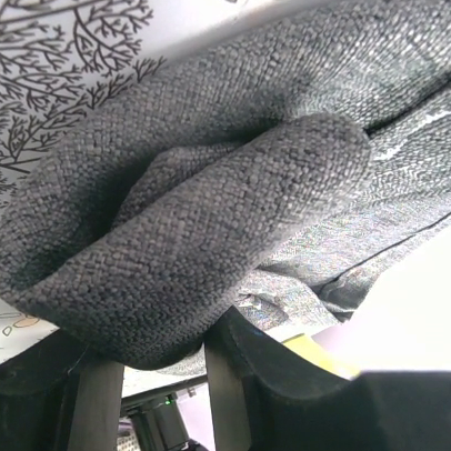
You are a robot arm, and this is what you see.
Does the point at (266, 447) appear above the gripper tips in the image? No.
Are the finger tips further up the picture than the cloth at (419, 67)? No.
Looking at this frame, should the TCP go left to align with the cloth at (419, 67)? No.
